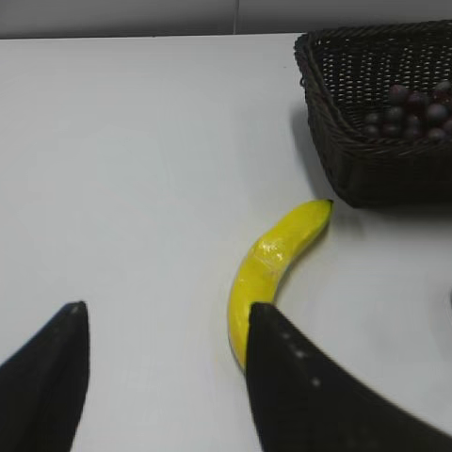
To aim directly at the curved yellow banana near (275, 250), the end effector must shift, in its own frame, down.
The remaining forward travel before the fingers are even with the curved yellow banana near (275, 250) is 23.7 cm.
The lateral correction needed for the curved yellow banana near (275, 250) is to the right.
